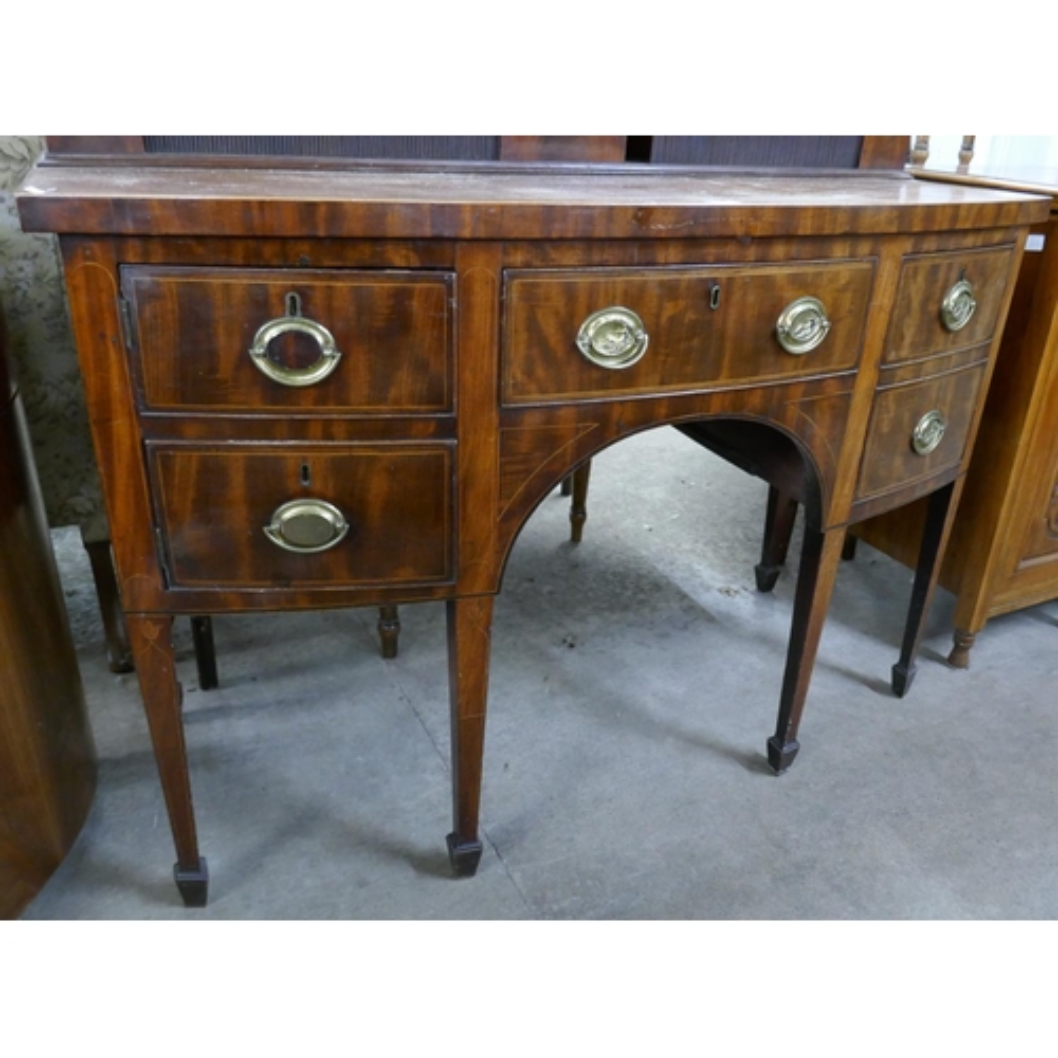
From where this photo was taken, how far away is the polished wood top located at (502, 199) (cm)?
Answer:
184.0
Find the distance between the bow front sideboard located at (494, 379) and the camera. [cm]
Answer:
189.6
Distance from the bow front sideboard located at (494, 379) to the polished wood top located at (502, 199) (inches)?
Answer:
9.1
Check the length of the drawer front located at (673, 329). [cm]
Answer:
49.3
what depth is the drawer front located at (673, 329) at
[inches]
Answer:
77.7
